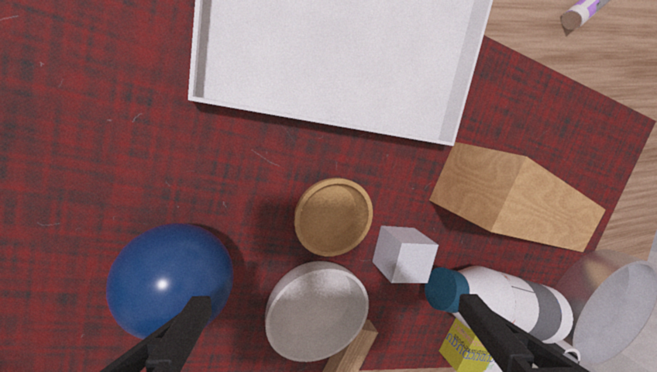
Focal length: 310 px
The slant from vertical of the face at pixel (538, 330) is 78 deg.
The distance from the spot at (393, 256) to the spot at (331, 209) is 2 inches.
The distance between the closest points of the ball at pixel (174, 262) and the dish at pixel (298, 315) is 1 inch.
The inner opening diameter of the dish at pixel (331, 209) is 2 inches.
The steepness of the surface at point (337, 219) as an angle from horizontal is 0 deg.
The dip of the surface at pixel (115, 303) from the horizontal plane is 49 deg.
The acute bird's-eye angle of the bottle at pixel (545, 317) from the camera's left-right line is 24 deg.
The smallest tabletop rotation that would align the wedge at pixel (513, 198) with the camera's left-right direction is 22 deg.
